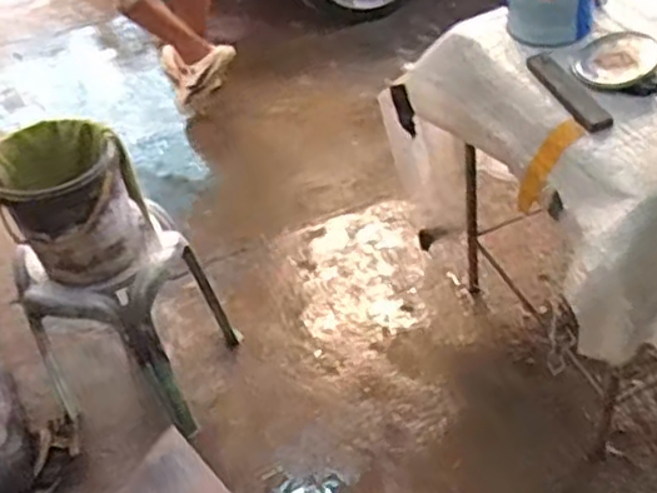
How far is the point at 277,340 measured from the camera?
2.09 m

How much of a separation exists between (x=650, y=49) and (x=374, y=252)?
1047 mm

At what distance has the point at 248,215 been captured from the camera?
257.1cm

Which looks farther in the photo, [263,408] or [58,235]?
[263,408]

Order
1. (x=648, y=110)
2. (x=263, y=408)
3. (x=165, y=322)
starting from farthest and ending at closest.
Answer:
(x=165, y=322), (x=263, y=408), (x=648, y=110)

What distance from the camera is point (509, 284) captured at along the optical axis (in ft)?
6.48

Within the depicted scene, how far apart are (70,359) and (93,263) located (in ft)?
1.99

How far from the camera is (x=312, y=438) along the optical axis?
1.86 metres

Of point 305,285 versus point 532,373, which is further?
point 305,285

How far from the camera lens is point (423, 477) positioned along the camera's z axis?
1.75m

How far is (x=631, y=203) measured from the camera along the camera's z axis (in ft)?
3.94

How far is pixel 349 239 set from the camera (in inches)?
92.73

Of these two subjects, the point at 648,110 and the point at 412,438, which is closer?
the point at 648,110

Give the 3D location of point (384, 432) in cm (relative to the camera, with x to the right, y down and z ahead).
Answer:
(13.2, 43.3, 185.1)

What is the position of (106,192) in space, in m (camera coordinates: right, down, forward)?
(-0.400, -0.096, 1.568)

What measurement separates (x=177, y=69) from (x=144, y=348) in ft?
4.52

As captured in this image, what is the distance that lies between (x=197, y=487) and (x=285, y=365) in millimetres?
1693

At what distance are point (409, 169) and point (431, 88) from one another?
0.26 meters

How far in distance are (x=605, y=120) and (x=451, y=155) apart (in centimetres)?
54.0

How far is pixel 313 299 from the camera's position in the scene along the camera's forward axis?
2.20 m

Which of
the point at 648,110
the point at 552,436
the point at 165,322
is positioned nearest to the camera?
the point at 648,110

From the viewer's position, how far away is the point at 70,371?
214.0 centimetres

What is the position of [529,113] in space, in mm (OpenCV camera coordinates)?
(370, -244, 1463)
